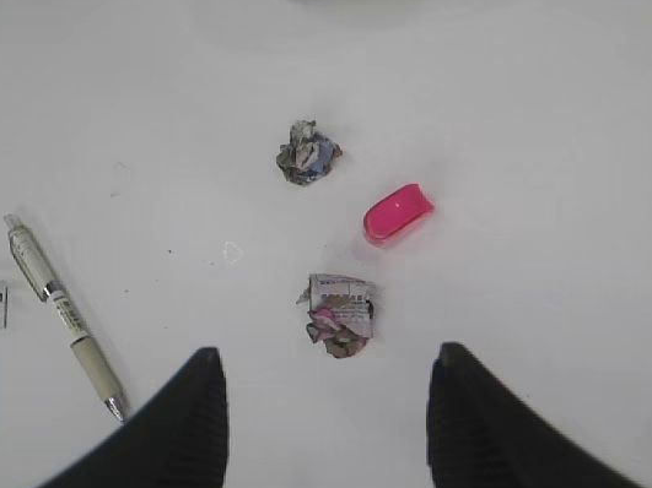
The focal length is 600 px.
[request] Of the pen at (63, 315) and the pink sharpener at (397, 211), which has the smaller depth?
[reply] The pink sharpener
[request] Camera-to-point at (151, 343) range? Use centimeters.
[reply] 36.2 cm
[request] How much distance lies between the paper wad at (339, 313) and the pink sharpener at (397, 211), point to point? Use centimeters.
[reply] 6.1 cm
